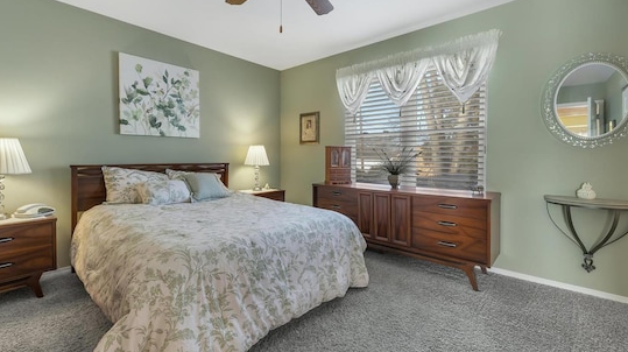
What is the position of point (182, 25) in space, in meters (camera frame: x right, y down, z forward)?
(-1.51, -1.74, 3.28)

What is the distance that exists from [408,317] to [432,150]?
187 centimetres

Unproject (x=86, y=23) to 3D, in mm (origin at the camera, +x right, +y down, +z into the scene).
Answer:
(-2346, -1574, 2941)

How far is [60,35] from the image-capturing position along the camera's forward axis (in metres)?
2.80

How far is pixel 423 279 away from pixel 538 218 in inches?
47.0

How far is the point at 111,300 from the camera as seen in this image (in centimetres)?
165

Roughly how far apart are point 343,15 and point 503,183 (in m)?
2.37

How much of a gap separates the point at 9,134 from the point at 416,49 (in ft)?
13.5

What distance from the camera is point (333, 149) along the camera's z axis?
3.68 meters

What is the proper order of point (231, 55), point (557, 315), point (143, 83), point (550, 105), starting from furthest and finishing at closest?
point (231, 55)
point (143, 83)
point (550, 105)
point (557, 315)

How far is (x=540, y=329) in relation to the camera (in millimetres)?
2009

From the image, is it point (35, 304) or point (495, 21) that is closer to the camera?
point (35, 304)

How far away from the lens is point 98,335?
192 centimetres

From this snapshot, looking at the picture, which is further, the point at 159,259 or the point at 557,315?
the point at 557,315

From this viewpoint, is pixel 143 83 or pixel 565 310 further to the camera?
pixel 143 83

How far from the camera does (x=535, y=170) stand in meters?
2.69

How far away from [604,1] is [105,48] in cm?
468

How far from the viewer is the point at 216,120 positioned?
13.4ft

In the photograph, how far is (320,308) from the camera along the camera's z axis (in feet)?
7.43

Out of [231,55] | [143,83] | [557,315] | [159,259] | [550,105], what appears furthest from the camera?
[231,55]

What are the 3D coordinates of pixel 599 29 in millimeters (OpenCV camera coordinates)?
(2362, -1213, 2365)

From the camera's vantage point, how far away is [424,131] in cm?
336

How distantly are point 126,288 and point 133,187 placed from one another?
1756 mm
